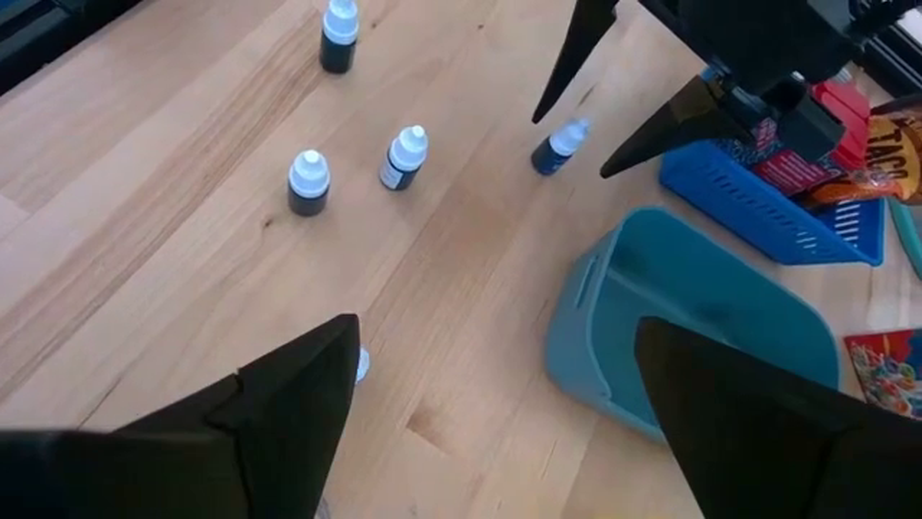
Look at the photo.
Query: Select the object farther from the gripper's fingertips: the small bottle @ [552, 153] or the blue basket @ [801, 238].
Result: blue basket
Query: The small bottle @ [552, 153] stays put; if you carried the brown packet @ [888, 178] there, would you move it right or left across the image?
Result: left
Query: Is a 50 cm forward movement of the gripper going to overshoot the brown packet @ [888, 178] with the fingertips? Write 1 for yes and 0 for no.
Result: 1
